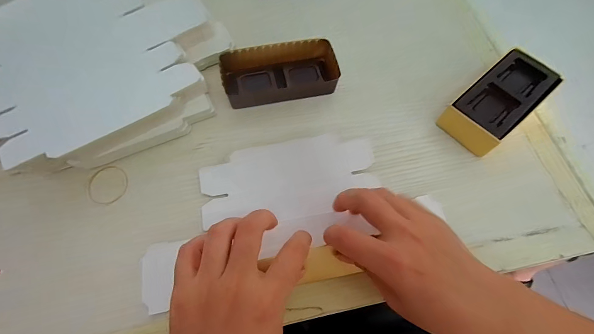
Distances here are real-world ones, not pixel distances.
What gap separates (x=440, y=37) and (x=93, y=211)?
1.368ft

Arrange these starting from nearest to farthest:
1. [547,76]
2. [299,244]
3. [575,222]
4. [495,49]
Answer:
[299,244], [575,222], [547,76], [495,49]

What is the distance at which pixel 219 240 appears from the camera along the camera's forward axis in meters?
0.184

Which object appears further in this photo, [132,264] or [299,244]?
[132,264]

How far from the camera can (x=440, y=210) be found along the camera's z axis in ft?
0.853

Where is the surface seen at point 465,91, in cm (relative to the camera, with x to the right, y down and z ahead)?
(16.1, -7.2, 28.2)

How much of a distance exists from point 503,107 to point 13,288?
0.441m

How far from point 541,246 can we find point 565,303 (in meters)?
0.983

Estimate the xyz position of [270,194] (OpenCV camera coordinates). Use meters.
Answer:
(-0.024, 0.025, 0.264)

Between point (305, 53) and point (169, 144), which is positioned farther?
point (305, 53)

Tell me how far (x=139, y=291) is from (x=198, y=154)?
0.401 ft

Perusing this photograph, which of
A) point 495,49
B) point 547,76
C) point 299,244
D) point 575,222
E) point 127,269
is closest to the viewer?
point 299,244

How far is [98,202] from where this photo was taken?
0.257 meters

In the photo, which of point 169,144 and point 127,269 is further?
point 169,144

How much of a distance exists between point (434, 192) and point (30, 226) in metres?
0.350

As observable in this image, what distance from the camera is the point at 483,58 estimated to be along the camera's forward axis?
1.121ft

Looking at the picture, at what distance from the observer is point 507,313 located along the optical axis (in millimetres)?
180

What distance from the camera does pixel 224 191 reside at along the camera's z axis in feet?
0.860

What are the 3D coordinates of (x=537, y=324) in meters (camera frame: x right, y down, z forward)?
(0.149, 0.098, 0.183)

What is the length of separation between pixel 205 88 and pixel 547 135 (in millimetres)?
349

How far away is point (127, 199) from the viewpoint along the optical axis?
0.260 m

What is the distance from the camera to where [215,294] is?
0.172 m

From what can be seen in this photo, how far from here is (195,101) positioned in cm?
28.8
